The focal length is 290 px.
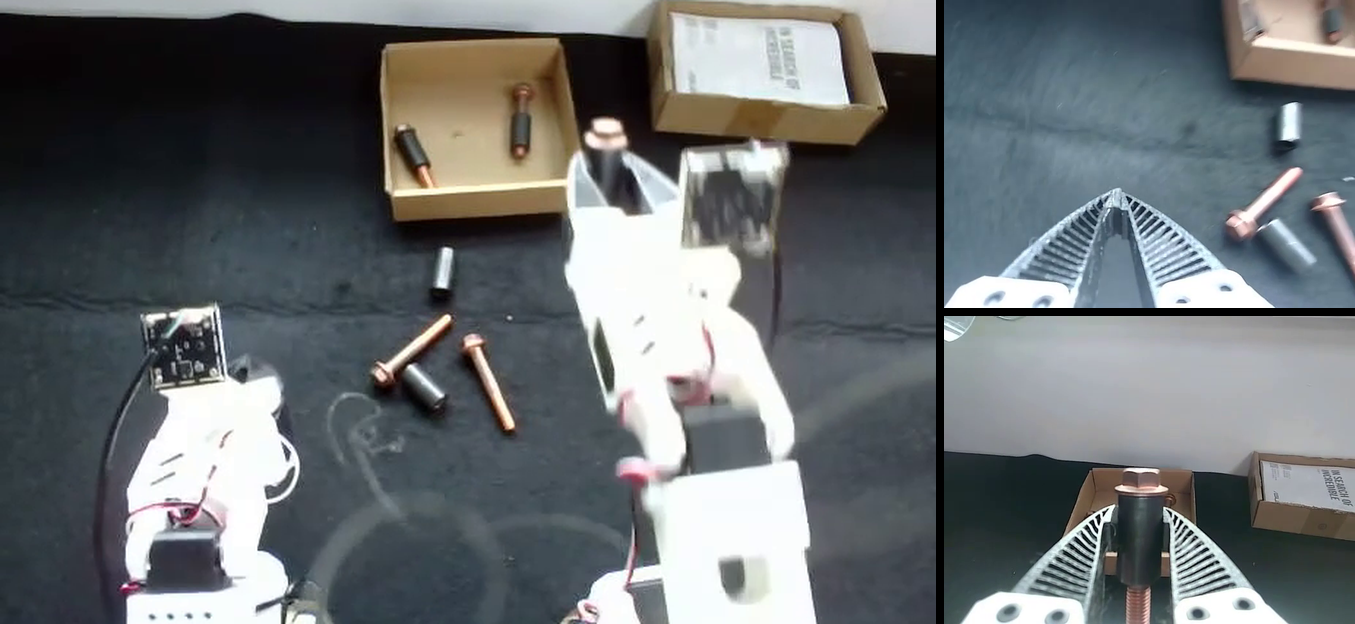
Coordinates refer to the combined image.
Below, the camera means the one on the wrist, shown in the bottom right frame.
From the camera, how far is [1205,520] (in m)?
0.421

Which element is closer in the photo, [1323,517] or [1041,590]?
[1041,590]

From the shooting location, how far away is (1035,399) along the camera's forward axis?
18.64 inches

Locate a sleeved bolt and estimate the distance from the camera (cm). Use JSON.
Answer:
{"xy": [1139, 538], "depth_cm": 11.6}

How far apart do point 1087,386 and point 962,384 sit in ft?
0.720

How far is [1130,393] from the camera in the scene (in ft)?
1.435

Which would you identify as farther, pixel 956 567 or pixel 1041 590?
pixel 956 567

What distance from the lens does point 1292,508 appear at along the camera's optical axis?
14.62 inches

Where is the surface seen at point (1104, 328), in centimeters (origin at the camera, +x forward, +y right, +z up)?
(38.6, -5.5, 18.0)

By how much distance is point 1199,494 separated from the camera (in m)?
0.464

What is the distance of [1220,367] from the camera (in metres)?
0.391

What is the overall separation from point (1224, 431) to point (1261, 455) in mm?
70

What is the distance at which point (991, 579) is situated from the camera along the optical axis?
35.6 cm

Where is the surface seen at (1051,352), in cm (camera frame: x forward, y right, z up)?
(42.1, -13.7, 16.2)

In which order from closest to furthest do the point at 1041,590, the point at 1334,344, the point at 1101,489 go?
the point at 1041,590, the point at 1334,344, the point at 1101,489

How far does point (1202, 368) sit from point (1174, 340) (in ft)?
0.174

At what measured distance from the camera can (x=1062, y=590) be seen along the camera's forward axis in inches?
3.26

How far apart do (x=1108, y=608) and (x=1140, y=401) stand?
0.283 meters
